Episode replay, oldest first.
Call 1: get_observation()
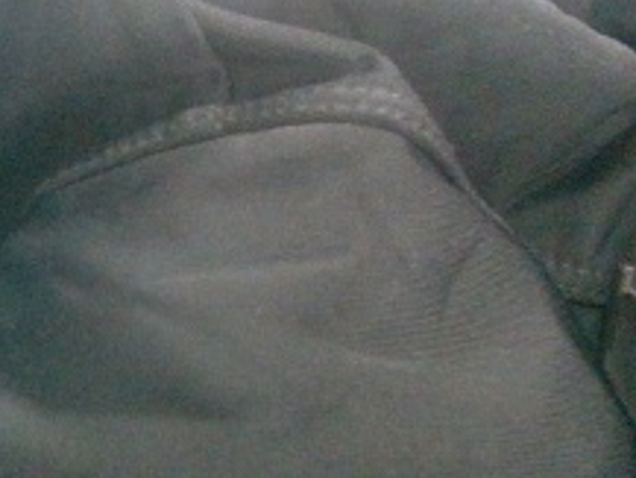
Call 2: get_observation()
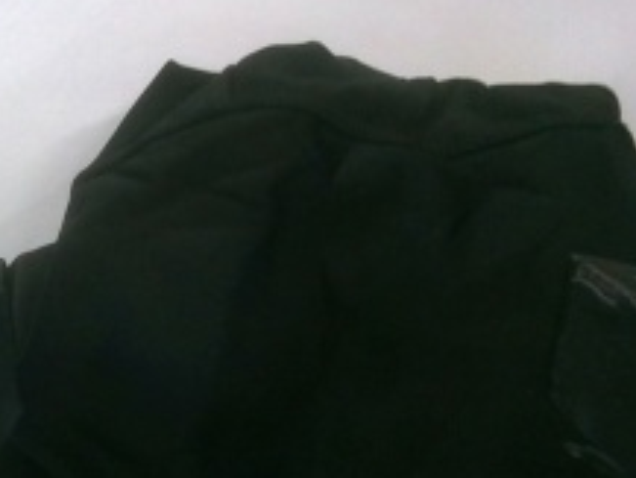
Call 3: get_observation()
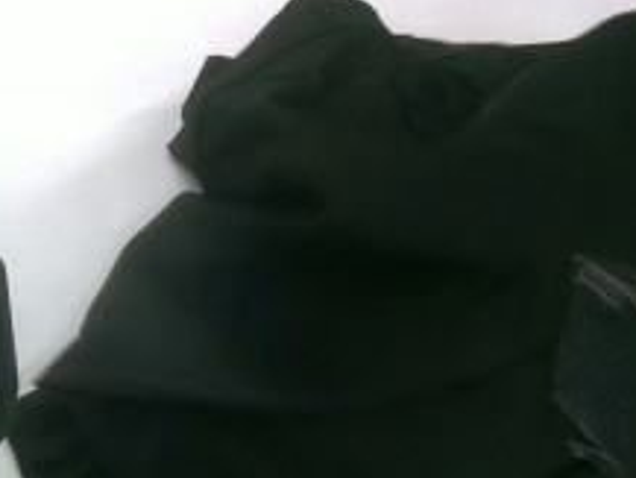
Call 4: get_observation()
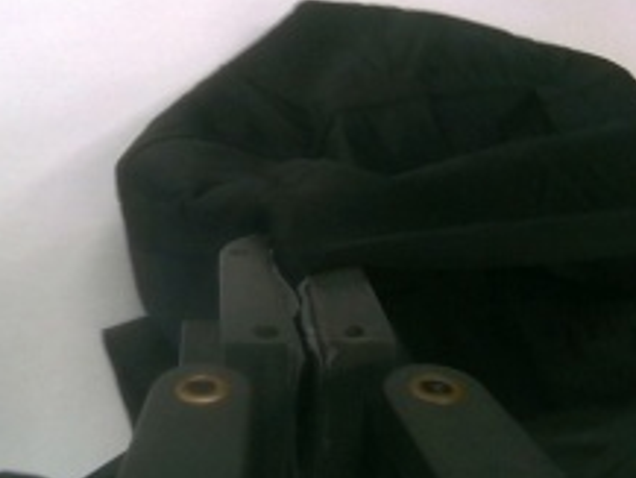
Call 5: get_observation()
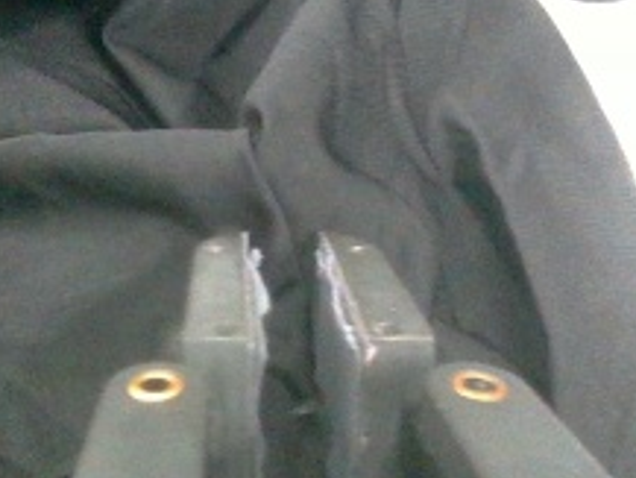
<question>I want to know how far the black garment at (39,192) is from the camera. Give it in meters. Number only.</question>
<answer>0.089</answer>
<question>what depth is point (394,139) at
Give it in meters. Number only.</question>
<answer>0.128</answer>
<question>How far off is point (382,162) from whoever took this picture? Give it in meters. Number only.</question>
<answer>0.125</answer>
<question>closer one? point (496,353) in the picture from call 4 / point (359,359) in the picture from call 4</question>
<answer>point (359,359) in the picture from call 4</answer>
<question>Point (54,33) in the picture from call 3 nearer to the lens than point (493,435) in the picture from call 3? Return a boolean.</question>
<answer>False</answer>
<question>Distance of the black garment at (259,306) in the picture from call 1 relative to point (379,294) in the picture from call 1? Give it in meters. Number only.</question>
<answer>0.016</answer>
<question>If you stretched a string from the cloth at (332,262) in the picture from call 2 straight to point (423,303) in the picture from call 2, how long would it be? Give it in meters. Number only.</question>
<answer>0.029</answer>
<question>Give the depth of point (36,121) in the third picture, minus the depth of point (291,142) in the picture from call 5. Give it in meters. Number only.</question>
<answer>0.139</answer>
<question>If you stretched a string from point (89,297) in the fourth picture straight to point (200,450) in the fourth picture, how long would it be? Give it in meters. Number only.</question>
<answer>0.135</answer>
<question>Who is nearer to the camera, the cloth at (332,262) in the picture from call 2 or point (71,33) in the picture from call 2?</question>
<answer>cloth at (332,262) in the picture from call 2</answer>
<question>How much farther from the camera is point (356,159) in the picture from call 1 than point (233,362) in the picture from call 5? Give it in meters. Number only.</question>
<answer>0.020</answer>
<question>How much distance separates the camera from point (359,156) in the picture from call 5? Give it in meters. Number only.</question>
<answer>0.121</answer>
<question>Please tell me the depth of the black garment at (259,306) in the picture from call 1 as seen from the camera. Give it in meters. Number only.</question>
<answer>0.083</answer>
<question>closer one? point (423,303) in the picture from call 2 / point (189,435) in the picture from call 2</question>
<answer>point (189,435) in the picture from call 2</answer>
